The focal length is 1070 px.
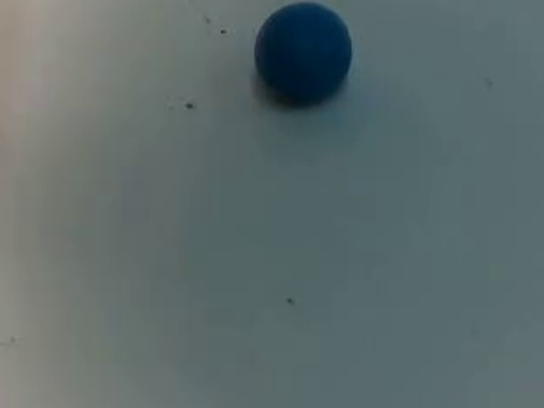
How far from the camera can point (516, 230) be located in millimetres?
442

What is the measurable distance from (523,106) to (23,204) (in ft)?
0.735

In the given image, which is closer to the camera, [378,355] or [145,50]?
[378,355]

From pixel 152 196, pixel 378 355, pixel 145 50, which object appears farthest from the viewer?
pixel 145 50

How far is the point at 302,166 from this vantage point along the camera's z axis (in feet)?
1.555

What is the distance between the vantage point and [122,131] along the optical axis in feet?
1.635

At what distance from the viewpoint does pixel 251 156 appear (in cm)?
48.1

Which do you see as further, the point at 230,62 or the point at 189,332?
the point at 230,62

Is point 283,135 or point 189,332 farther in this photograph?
point 283,135

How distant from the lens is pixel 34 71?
52.6cm

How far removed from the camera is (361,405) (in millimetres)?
405

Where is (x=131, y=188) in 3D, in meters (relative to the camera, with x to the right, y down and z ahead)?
(-0.062, -0.007, 0.478)

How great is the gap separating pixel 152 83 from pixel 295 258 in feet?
0.404

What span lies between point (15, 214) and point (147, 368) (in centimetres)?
10.3

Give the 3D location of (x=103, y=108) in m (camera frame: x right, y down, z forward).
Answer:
(-0.079, -0.045, 0.508)

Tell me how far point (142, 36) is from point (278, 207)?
0.127 meters

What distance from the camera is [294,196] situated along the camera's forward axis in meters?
0.465

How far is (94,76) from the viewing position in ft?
1.706

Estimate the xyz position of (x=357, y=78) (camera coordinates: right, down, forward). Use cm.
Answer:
(3.9, -5.7, 49.9)

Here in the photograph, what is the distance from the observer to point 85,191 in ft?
1.577

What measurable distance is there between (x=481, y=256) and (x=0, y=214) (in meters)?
0.210

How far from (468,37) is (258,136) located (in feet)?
0.353

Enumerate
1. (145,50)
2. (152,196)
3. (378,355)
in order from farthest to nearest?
(145,50) → (152,196) → (378,355)
